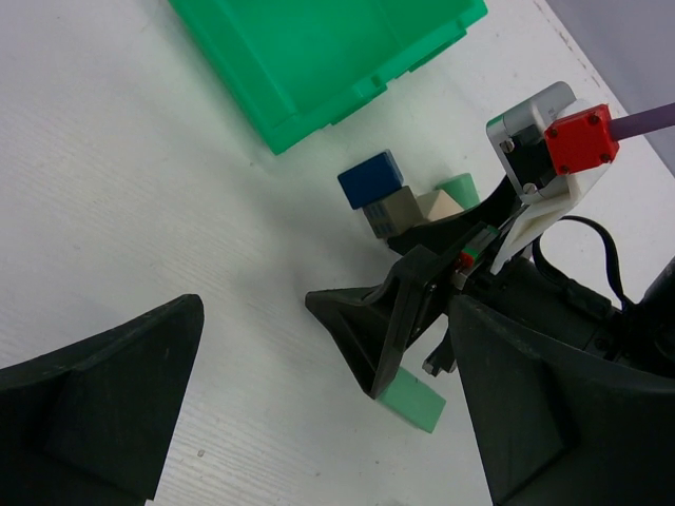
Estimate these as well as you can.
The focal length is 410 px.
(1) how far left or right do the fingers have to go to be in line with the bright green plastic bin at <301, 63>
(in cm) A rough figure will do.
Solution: left by 2 centimeters
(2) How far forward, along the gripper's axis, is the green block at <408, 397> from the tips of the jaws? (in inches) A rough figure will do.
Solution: approximately 2 inches
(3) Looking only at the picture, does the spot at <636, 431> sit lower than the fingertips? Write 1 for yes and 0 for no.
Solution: 1
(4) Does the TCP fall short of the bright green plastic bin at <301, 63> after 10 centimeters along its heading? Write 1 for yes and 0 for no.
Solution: 1
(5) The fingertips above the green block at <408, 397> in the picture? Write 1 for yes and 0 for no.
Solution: 1
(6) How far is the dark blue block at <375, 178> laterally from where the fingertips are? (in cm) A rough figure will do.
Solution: right by 3 centimeters
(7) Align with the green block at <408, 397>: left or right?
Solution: right
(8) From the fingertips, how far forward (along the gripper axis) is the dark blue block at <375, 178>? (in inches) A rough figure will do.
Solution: approximately 7 inches
